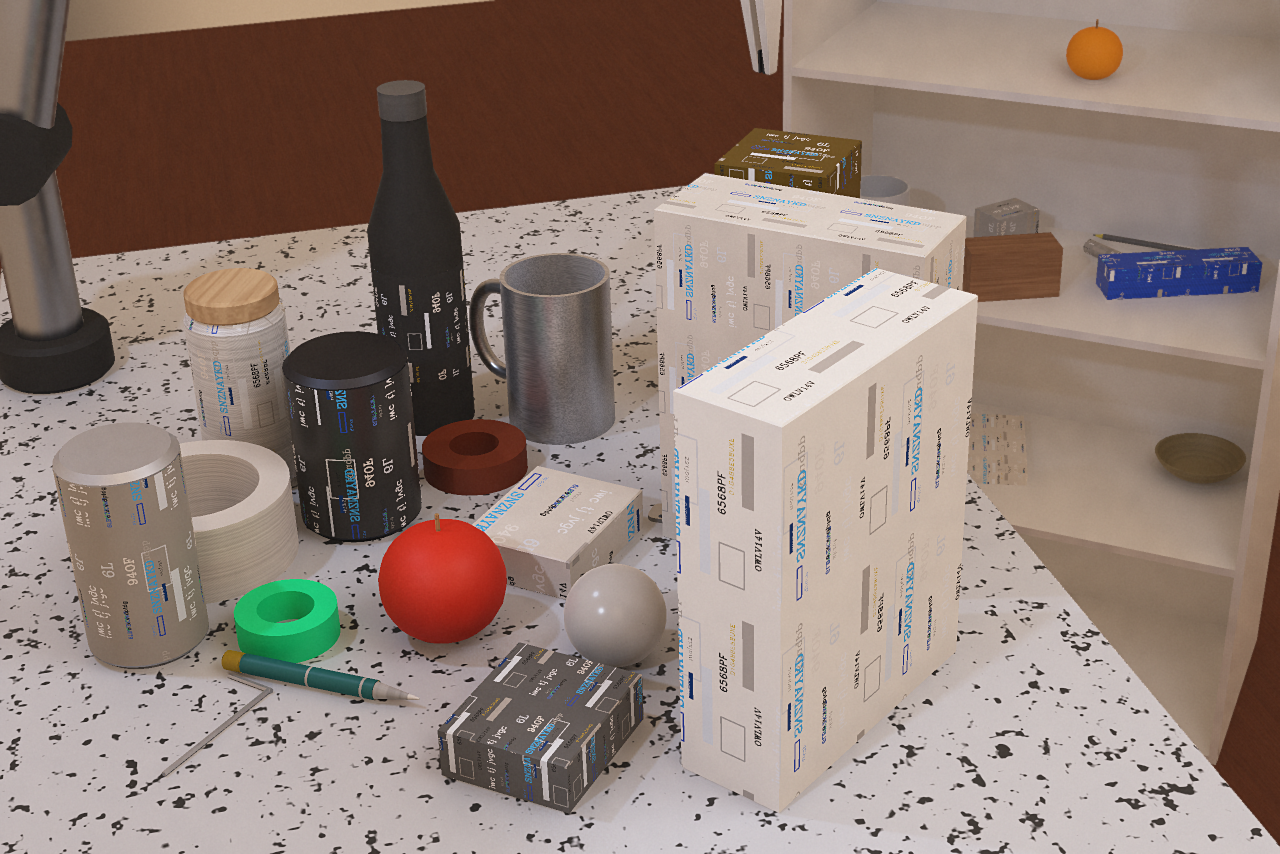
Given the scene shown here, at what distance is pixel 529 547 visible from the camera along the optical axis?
1.074m

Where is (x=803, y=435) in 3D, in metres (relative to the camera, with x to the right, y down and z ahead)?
(0.071, 0.004, 0.820)

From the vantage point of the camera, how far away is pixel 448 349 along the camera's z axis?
1230 mm

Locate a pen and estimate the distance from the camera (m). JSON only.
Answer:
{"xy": [311, 676], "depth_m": 0.999}

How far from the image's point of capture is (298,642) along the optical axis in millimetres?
1020

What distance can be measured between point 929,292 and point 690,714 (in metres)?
0.237

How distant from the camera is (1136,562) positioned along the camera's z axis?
2.608 m

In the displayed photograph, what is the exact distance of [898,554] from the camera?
92.7cm

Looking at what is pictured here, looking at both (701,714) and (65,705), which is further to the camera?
(65,705)

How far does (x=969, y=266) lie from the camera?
222.9 centimetres

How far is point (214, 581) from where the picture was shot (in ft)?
3.527

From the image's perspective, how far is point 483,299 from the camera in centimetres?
125.8

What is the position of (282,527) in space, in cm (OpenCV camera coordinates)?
(-20.9, 5.9, 109.9)

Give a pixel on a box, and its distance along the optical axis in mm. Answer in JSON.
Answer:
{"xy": [820, 529], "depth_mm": 856}

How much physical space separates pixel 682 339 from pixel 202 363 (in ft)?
0.997

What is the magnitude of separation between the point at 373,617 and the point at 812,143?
40.7 cm

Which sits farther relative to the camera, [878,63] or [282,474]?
[878,63]

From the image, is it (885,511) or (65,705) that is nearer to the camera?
(885,511)

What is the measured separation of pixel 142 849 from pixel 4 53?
1.906 ft
